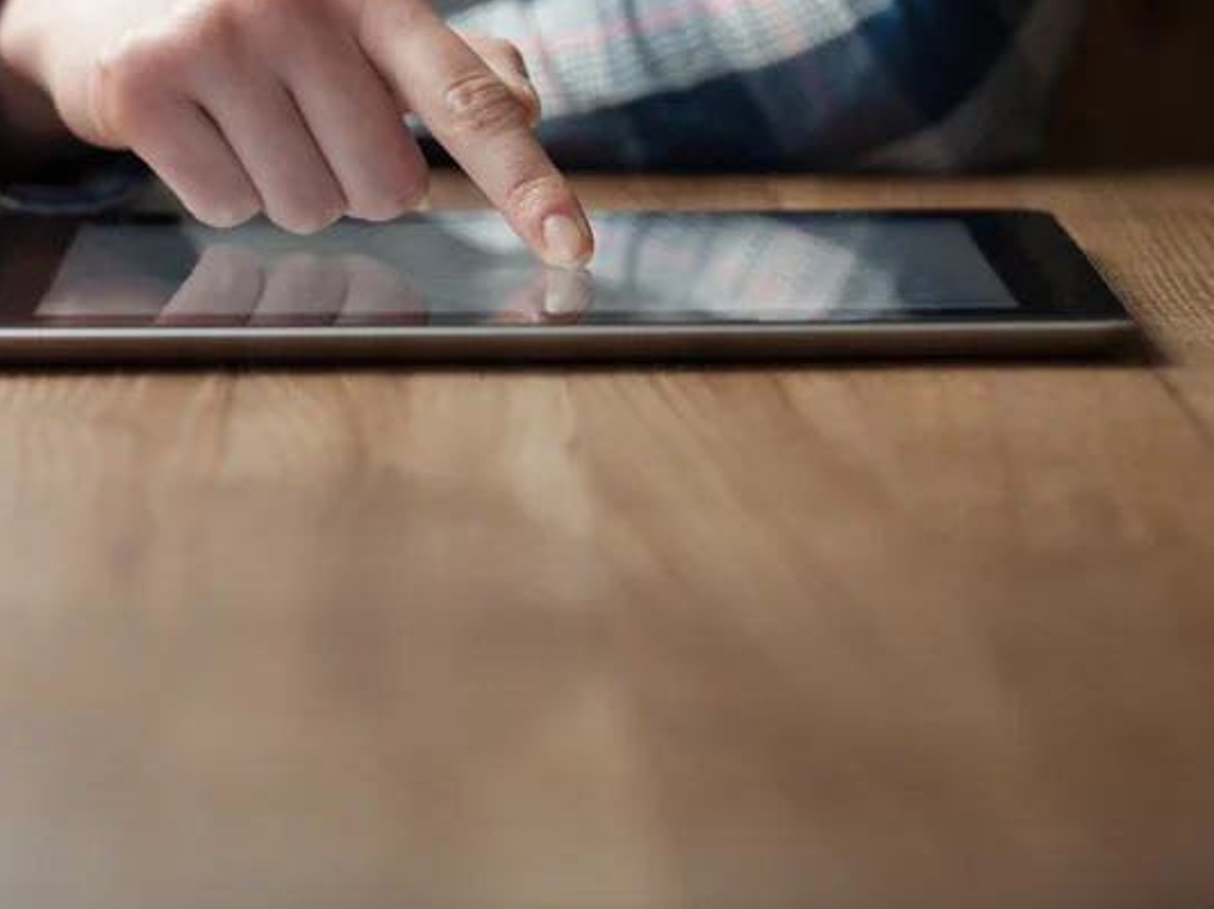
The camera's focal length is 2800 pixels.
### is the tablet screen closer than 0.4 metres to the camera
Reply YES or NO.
NO

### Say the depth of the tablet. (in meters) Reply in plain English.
Close to 0.560 metres.

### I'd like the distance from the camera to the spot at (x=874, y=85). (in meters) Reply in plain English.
The depth is 0.698 metres.

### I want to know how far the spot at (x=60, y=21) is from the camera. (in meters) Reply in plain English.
Depth: 0.644 metres.

